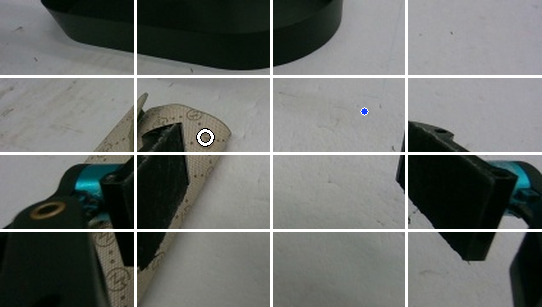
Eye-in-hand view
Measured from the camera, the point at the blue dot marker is 172 mm away.
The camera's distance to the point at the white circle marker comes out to 147 mm.
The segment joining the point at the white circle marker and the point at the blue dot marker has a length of 98 mm.
